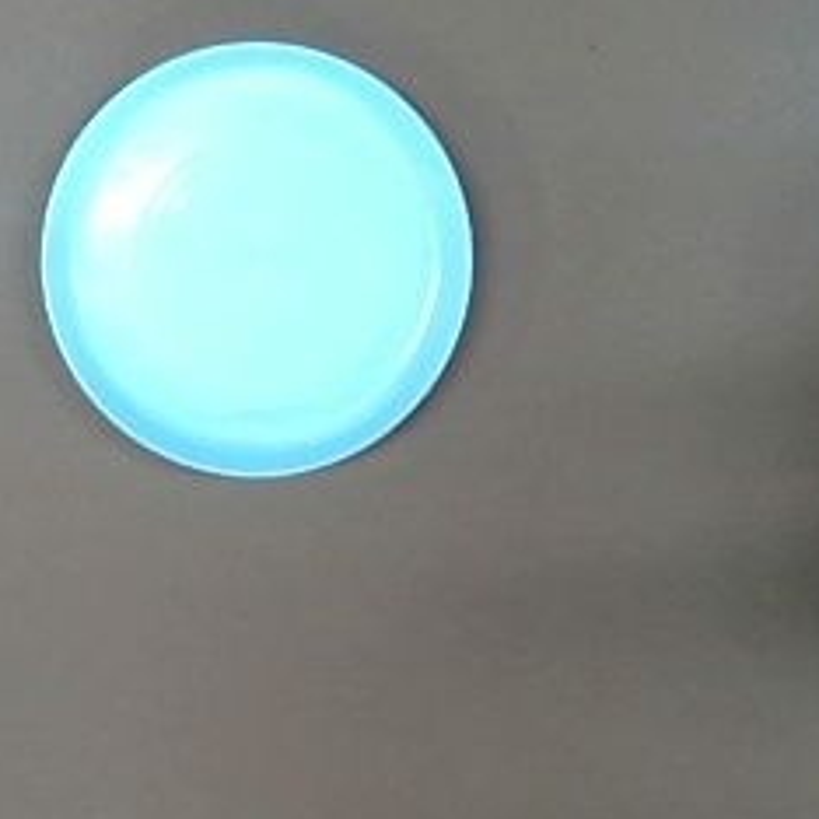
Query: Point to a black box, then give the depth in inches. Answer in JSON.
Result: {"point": null, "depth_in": null}
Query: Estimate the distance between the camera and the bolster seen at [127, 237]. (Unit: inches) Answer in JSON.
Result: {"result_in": null}
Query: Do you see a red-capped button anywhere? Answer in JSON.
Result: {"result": false}
